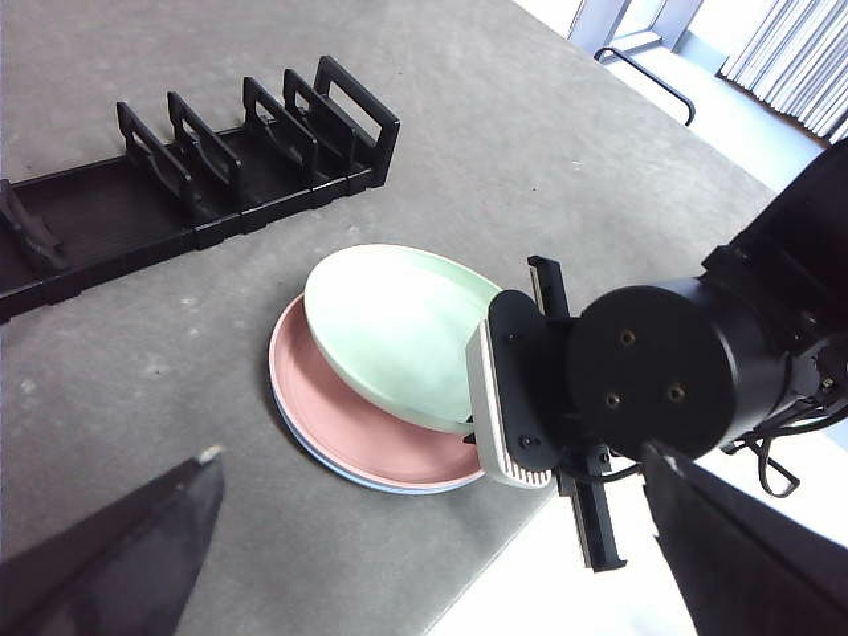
- jaw tips to the green plate at (391,333) forward along the gripper's pointing direction: 32 centimeters
- the green plate at (391,333) side relative to gripper (left/right): left
